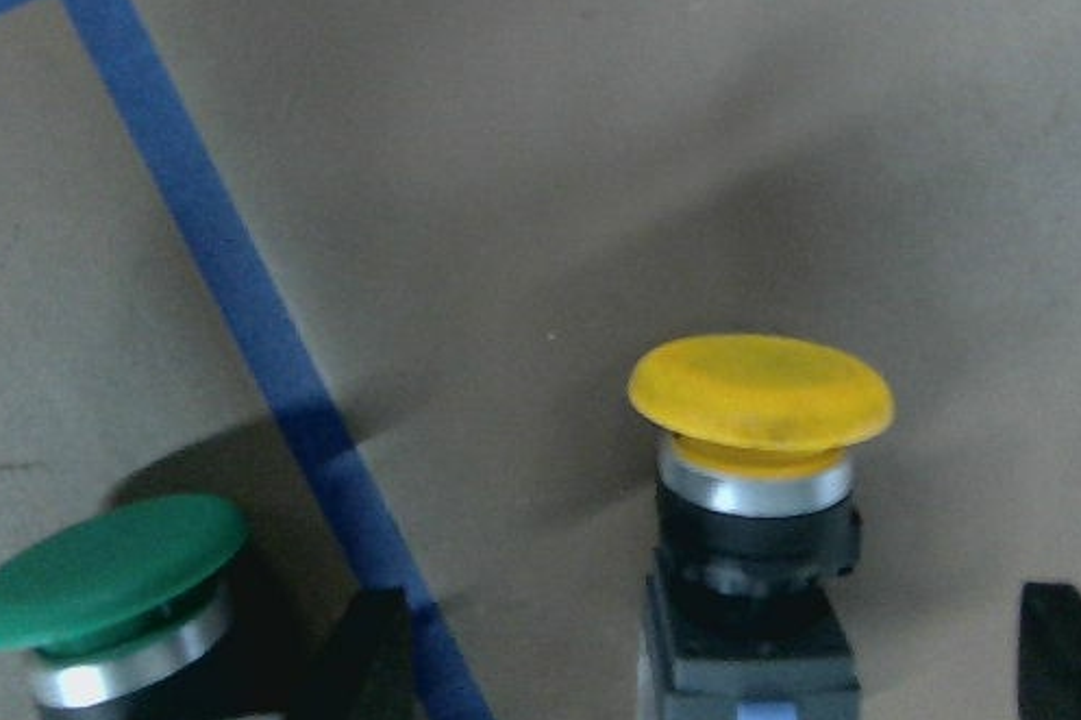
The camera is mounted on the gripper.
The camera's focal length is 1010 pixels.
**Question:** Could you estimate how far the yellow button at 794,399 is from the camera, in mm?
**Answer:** 143mm

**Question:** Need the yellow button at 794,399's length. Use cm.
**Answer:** 3.9cm

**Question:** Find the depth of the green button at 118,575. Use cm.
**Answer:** 14.5cm

